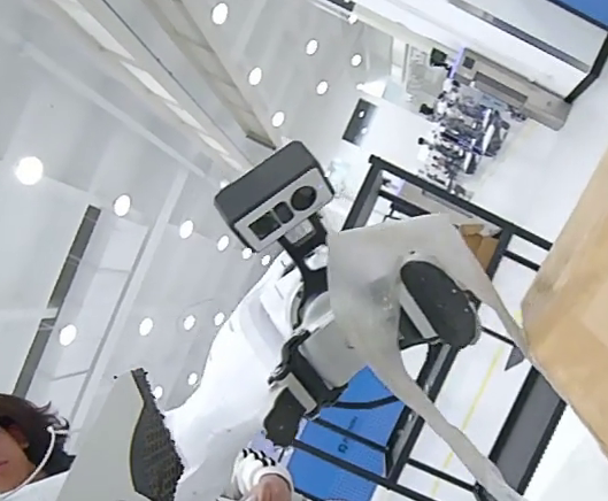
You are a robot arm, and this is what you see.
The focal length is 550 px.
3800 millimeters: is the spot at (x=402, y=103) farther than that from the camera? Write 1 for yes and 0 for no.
1
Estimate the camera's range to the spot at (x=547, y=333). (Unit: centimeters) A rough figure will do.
It's about 27 centimeters away.
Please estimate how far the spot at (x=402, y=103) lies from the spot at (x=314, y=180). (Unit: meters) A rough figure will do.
Somewhere around 5.71 meters.
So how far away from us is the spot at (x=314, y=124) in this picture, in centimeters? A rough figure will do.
Maybe 631 centimeters.
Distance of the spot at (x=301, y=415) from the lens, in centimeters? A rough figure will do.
I'd say 32 centimeters.
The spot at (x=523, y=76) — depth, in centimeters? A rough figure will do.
I'd estimate 441 centimeters.
